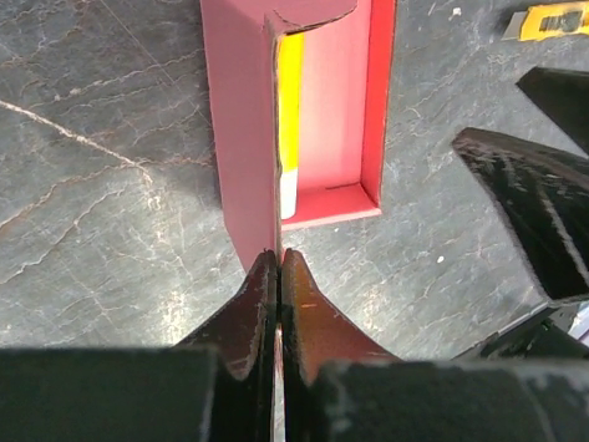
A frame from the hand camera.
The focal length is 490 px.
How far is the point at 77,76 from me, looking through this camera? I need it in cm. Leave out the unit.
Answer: 19.2
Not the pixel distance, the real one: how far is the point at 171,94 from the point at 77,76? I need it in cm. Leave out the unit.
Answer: 4.1
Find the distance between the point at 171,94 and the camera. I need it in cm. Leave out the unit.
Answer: 21.8
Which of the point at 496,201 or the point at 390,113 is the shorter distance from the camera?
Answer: point at 496,201
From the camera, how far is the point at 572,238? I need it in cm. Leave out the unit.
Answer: 19.3
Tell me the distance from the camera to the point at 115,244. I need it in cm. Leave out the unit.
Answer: 23.7
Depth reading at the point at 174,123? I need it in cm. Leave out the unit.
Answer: 22.5
